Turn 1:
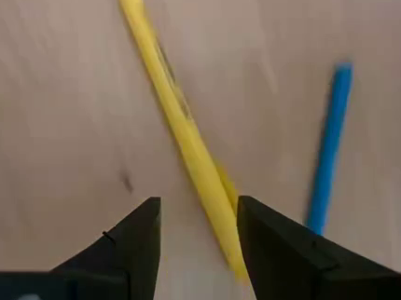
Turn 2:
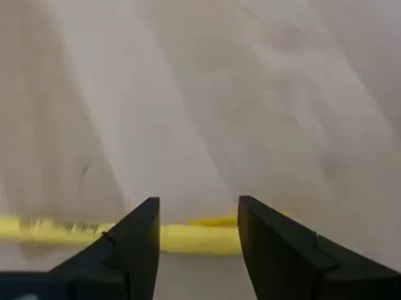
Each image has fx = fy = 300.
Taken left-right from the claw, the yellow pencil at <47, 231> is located 6.3 cm to the left.
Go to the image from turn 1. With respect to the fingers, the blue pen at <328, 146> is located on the right.
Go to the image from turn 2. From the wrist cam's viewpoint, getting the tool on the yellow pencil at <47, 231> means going down.
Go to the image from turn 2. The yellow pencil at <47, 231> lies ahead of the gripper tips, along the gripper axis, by 1.1 cm.
